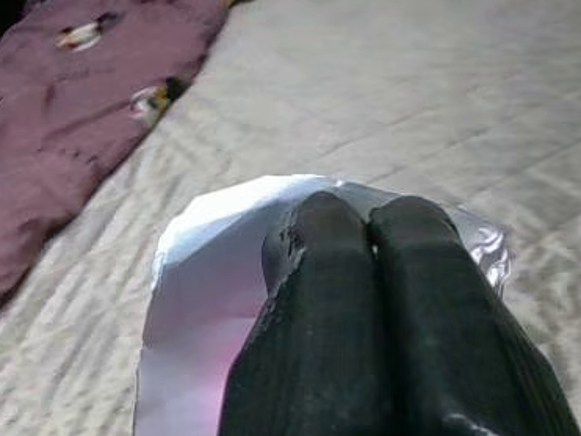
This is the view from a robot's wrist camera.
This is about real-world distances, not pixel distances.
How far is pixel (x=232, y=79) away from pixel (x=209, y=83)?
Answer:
3.8 centimetres.
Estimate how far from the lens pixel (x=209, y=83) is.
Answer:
101.6 centimetres.
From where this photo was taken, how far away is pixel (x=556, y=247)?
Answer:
62.8 centimetres.
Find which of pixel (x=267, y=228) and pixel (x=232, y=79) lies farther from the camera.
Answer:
Pixel (x=232, y=79).
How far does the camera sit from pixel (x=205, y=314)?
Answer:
11.0 centimetres.
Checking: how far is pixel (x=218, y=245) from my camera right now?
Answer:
11.2 centimetres.
